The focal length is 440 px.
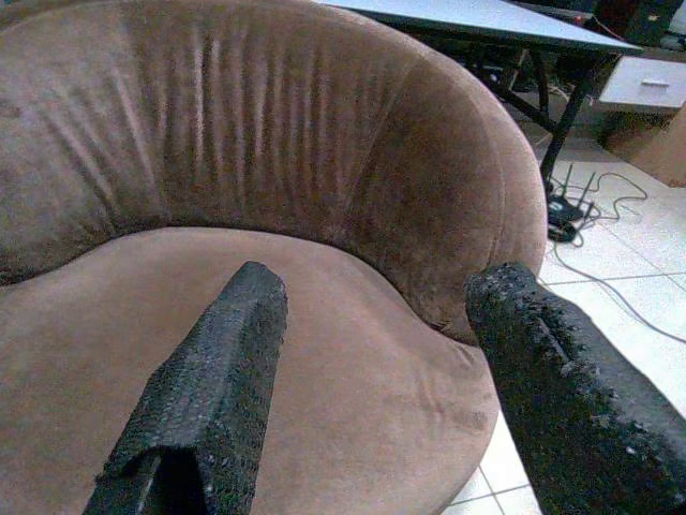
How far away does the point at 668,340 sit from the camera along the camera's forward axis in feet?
4.306

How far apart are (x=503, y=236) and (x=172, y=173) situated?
20.65 inches

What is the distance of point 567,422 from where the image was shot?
2.61 inches

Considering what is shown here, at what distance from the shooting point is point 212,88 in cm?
69.2

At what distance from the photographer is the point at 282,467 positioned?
1.474 feet

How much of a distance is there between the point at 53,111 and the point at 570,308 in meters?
0.702

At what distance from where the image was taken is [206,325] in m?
0.076

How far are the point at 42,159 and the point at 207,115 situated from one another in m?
0.238

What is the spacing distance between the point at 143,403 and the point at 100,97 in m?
0.700

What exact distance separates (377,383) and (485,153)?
1.120ft

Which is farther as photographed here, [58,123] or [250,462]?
[58,123]

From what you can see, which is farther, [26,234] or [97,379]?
[26,234]

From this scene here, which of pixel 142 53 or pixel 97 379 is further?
pixel 142 53

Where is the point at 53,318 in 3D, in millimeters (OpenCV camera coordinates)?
(-364, 79, 544)

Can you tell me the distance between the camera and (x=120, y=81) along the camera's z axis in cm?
64.6

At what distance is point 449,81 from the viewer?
26.37 inches

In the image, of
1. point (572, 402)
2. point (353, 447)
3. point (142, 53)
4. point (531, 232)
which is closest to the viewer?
point (572, 402)

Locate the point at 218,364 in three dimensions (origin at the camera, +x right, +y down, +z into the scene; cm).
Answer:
(-1.9, 1.7, 6.6)

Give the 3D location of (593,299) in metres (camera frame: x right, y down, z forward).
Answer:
(0.810, 0.147, 1.410)

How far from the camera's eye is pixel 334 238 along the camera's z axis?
78.7 centimetres

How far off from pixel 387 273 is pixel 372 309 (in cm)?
9.7

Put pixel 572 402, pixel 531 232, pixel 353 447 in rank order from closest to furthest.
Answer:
pixel 572 402 → pixel 353 447 → pixel 531 232

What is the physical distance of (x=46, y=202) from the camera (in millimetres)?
599
